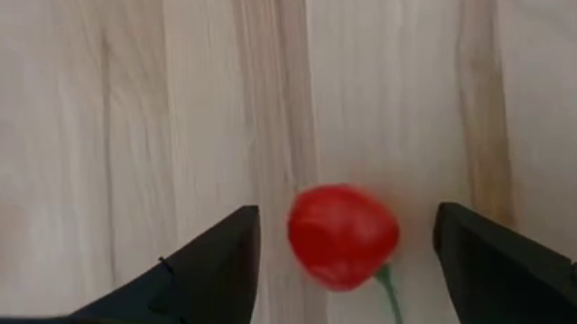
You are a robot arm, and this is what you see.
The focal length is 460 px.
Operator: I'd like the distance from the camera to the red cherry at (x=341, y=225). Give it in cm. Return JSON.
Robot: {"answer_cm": 10}
